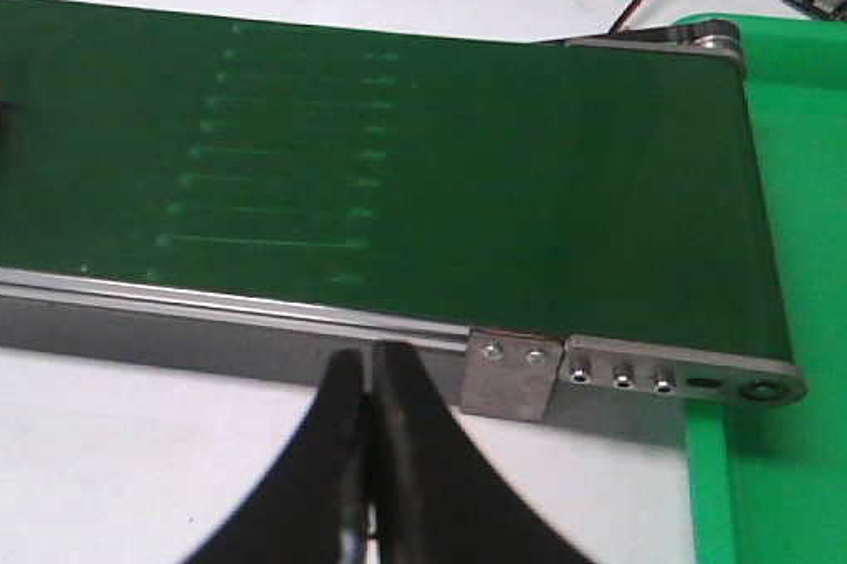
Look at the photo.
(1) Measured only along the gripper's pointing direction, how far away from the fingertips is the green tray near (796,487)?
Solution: 15.6 cm
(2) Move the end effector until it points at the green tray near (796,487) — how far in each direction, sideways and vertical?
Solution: 15.9 cm to the right, 14.5 cm down
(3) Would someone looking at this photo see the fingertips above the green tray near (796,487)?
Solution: yes
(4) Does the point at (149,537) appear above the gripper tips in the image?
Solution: no
